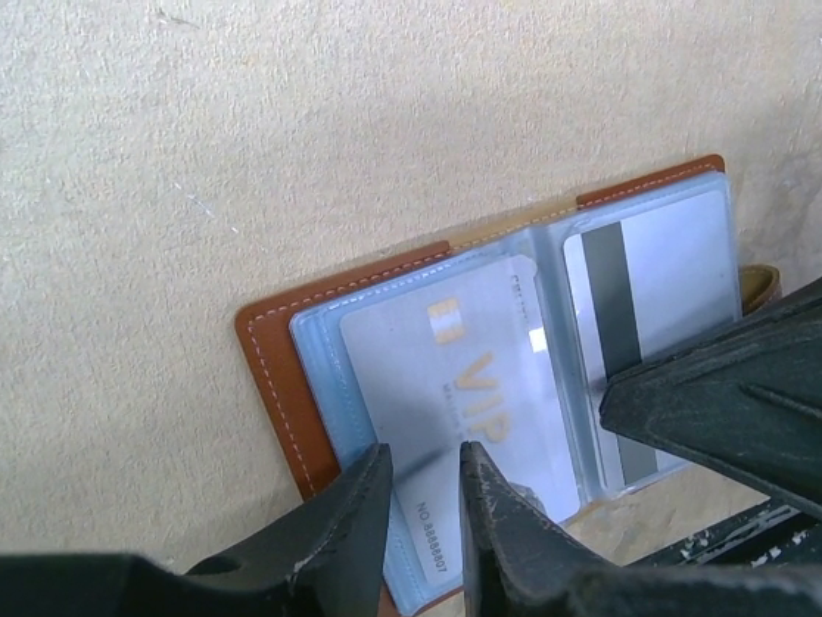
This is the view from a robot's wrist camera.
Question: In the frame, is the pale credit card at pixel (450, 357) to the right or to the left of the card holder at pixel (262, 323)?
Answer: right

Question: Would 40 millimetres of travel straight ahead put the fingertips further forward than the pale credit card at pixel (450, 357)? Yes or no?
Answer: yes

